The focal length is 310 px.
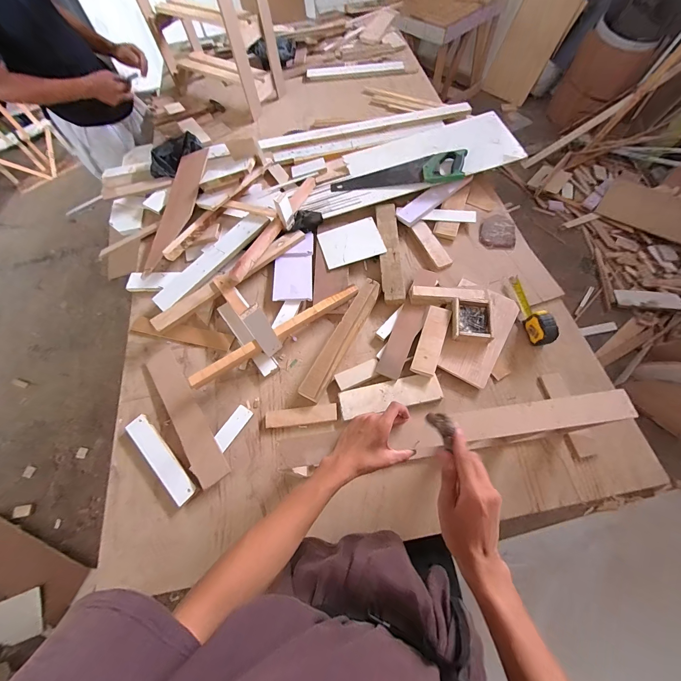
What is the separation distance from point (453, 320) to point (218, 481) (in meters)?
0.680

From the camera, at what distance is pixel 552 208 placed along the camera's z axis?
191.6 centimetres

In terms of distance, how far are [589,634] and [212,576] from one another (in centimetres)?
124.9

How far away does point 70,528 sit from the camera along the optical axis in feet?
4.361

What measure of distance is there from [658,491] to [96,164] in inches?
108.58

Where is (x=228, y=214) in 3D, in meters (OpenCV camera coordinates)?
(-0.369, -0.415, 1.022)

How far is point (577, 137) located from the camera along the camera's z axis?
6.682 feet

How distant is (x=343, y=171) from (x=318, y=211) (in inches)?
7.81

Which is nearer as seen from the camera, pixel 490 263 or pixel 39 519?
pixel 490 263

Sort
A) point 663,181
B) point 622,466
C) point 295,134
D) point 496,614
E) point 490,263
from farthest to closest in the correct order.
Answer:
point 663,181 > point 295,134 > point 490,263 > point 622,466 > point 496,614

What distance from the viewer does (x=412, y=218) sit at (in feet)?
3.196

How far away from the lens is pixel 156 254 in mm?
1023

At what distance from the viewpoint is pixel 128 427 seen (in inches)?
29.43

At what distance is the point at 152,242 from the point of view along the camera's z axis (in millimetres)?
1027

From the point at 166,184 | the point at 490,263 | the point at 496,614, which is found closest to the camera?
the point at 496,614

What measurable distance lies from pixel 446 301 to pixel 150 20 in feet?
5.338

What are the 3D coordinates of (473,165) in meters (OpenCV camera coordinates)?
(0.428, -0.564, 0.998)

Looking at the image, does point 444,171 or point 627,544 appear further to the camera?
point 627,544

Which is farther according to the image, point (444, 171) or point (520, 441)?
point (444, 171)

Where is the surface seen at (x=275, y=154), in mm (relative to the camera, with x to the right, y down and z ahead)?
(-244, -699, 1167)

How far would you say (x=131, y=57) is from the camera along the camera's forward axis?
1.297 m

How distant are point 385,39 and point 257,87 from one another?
71.3cm

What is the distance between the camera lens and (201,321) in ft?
2.904
